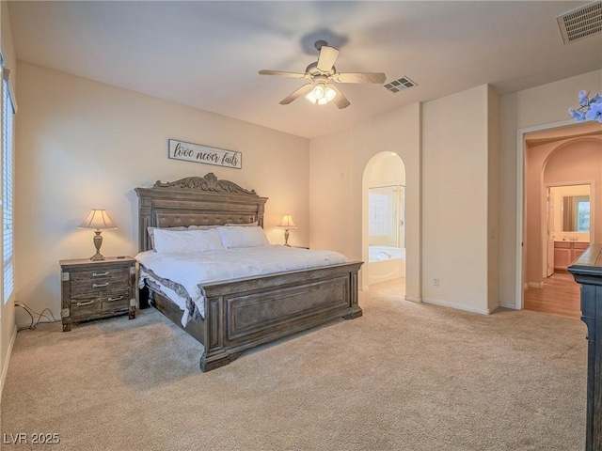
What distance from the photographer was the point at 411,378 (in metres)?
2.27

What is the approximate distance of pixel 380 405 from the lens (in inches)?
76.0

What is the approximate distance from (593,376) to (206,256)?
3221 mm

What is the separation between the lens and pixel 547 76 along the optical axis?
12.0 ft

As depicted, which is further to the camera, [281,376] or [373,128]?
[373,128]

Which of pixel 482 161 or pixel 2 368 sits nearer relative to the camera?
pixel 2 368

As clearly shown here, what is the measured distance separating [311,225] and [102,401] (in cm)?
481

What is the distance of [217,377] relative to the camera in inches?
89.7

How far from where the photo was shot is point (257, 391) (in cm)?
209

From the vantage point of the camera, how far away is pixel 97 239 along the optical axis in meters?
3.57

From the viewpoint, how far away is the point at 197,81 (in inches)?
148

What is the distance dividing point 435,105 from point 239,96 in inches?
112

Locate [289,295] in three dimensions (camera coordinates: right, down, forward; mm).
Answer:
(-121, 722, 3039)

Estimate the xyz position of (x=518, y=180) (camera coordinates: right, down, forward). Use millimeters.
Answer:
(3059, -628, 4145)

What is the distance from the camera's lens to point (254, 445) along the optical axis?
1.58m

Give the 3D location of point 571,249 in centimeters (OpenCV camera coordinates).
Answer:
(644, 57, 703)

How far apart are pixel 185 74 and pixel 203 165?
1501 millimetres

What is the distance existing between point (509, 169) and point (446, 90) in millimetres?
1463

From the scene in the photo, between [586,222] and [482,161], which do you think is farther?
[586,222]

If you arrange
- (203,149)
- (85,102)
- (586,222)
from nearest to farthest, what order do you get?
(85,102), (203,149), (586,222)

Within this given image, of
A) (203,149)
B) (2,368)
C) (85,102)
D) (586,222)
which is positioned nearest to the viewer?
(2,368)

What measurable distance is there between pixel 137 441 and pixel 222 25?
3172 millimetres

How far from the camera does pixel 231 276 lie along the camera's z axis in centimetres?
265
